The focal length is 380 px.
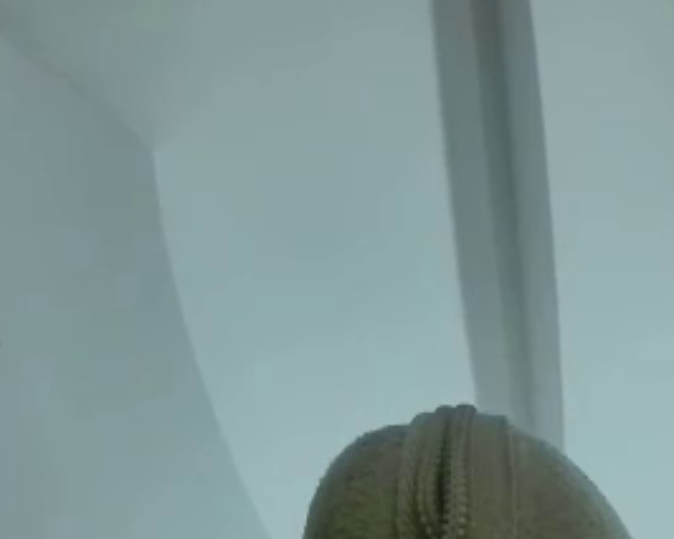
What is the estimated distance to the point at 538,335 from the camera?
756 millimetres

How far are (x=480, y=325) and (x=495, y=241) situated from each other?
8.02 inches

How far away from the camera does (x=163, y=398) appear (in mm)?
799

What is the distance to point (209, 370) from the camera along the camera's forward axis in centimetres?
85.9

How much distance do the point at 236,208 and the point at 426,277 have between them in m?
0.421

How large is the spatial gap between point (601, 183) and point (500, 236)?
265 millimetres

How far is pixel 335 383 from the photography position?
33.92 inches

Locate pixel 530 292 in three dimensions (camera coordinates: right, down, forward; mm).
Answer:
(416, 34, 783)

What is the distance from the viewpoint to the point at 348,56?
0.867 metres

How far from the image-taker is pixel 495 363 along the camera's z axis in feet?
2.843

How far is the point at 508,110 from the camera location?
83.3cm

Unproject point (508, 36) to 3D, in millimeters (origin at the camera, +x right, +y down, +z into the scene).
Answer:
(329, -555, 812)

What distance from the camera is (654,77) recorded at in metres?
0.746

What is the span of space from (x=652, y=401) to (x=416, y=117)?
0.947 metres

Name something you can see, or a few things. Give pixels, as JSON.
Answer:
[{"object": "zipper", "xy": [442, 509]}]
